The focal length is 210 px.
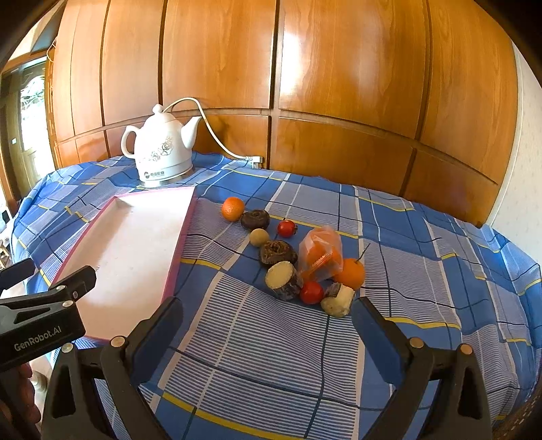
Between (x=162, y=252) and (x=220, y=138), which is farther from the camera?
(x=220, y=138)

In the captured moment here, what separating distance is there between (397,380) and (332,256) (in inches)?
6.88

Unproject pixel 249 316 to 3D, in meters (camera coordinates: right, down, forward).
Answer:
(-0.017, 0.080, 0.195)

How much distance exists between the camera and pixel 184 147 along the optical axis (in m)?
0.436

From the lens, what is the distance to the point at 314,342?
0.185 m

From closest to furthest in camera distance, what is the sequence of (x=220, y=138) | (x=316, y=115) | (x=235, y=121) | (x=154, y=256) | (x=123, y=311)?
(x=123, y=311) → (x=154, y=256) → (x=316, y=115) → (x=235, y=121) → (x=220, y=138)

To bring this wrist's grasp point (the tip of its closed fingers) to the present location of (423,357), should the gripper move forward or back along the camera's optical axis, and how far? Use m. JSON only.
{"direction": "back", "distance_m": 0.078}

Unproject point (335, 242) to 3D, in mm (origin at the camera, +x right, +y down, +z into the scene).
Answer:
(80, 7, 232)

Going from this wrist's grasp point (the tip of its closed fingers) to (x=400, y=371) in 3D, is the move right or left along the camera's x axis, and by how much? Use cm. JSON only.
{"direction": "right", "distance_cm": 4.8}

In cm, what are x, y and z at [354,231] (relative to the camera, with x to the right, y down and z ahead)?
(15.2, -0.8, 34.0)

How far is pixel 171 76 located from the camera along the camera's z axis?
1.480 ft

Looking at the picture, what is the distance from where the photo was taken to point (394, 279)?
255 millimetres

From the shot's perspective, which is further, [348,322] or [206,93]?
[206,93]

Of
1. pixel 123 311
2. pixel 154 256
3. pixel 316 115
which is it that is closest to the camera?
pixel 123 311

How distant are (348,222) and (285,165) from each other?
27.3 cm

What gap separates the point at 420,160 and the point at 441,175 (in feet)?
0.273

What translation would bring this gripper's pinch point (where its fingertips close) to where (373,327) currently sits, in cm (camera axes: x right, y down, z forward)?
(4.7, 0.5, -5.0)

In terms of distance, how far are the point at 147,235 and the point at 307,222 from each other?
0.876 ft

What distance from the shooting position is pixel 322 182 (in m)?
0.489

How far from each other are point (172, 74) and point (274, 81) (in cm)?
32.7

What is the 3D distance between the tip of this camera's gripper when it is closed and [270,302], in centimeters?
10.0

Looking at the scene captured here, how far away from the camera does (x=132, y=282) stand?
0.219 meters

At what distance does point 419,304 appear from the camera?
0.717 ft

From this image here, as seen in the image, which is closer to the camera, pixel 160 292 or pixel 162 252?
pixel 160 292

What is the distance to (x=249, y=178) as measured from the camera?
0.482 m

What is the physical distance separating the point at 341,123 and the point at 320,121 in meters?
0.053

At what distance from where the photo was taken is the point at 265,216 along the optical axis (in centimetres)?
32.1
